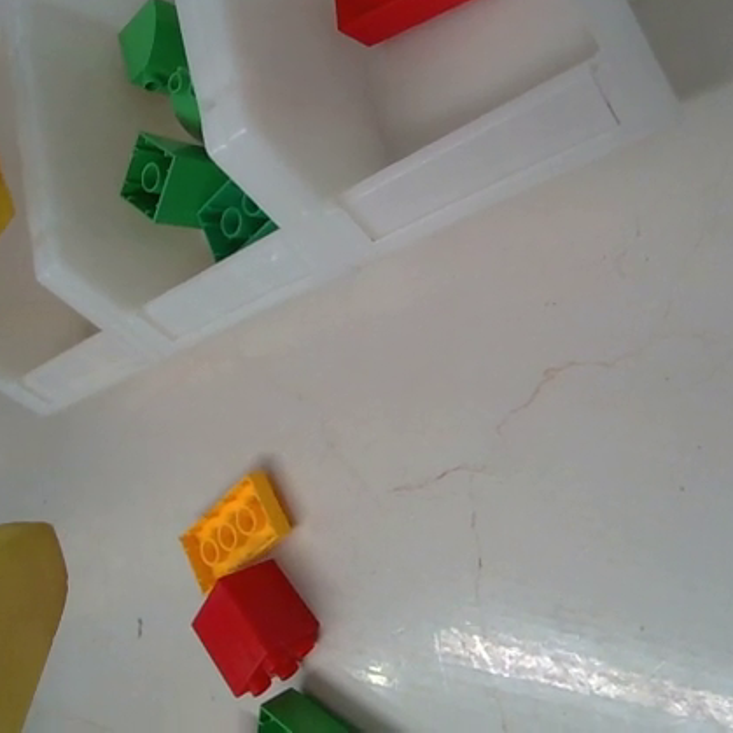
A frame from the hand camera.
Q1. left or right of the jaws: the orange lego at (247, 522)
Return JSON.
A1. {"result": "left"}

Q2. How far forward must the end effector still travel before its fingertips draw even with the orange lego at (247, 522) in inches? Return JSON.
A2. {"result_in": 6.6}

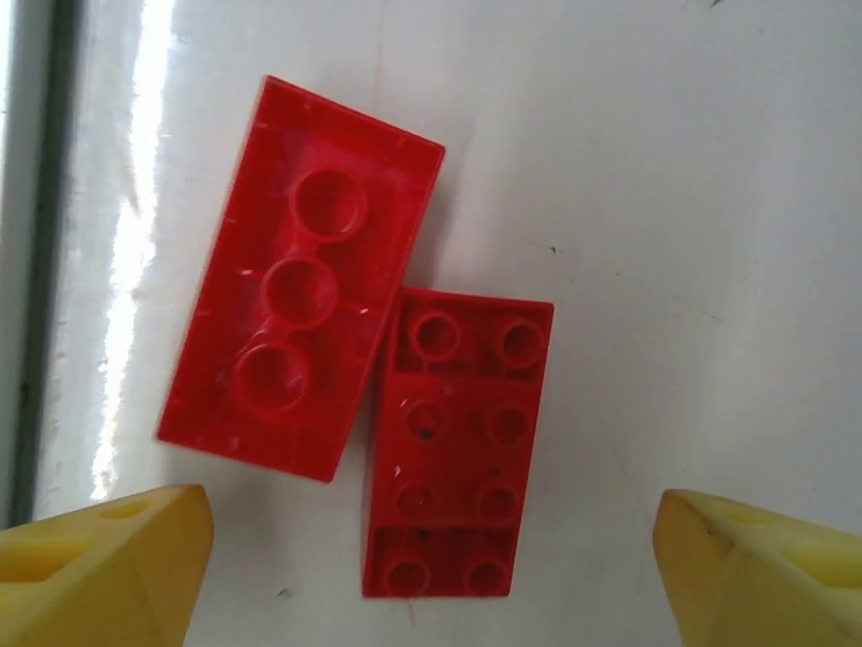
Q3. left or right of the jaws: the glossy red brick at (333, 185)
Return JSON.
A3. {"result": "left"}

Q4. How far forward must the end effector still travel before its fingertips draw even with the glossy red brick at (333, 185) in inches? Return JSON.
A4. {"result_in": 0.9}

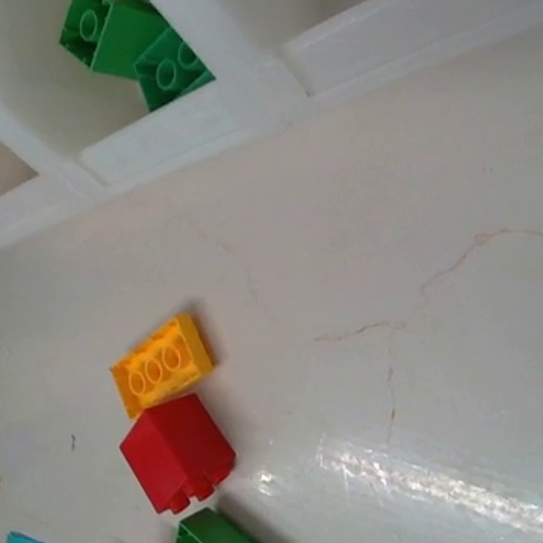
Q5. left or right of the jaws: the orange lego at (171, 360)
Return JSON.
A5. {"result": "left"}

Q6. How far forward must the end effector still travel before its fingertips draw even with the orange lego at (171, 360) in inches? Return JSON.
A6. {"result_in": 6.7}

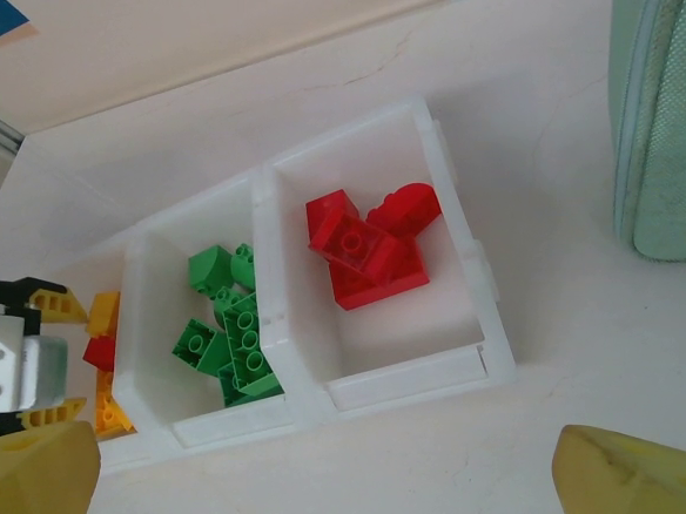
Q7. left or right of the jaws: the mint-green case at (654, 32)
Return JSON.
A7. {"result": "right"}

Q8. How far forward must the end effector still travel before its fingertips draw even with the mint-green case in inches? Return JSON.
A8. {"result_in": 3.3}

